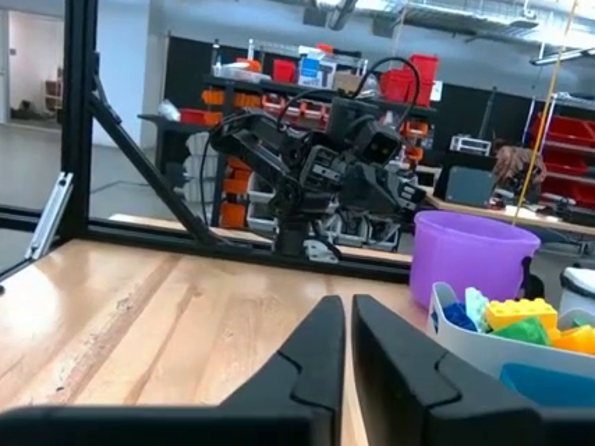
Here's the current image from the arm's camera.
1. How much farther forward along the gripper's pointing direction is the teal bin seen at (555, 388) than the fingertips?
about 239 millimeters
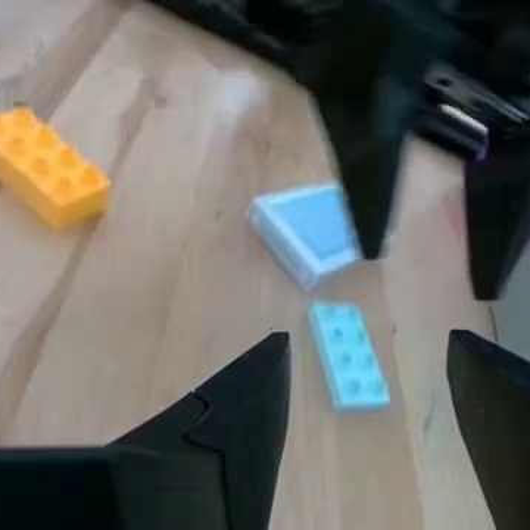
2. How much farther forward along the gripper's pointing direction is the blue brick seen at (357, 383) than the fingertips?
about 127 millimeters
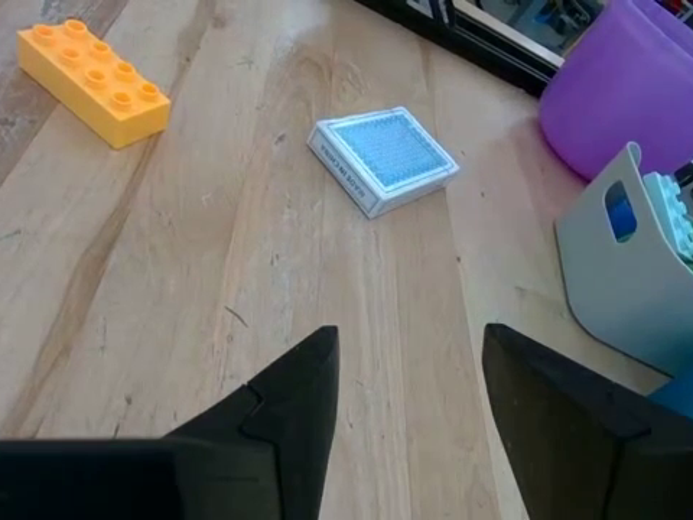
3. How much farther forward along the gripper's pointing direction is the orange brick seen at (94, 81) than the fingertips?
about 132 millimeters
